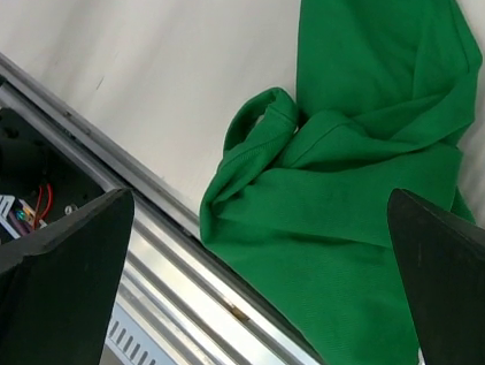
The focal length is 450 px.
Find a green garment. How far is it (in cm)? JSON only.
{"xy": [294, 206], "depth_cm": 31.2}
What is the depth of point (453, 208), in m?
0.312
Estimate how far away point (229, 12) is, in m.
0.443
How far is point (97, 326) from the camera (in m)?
0.119
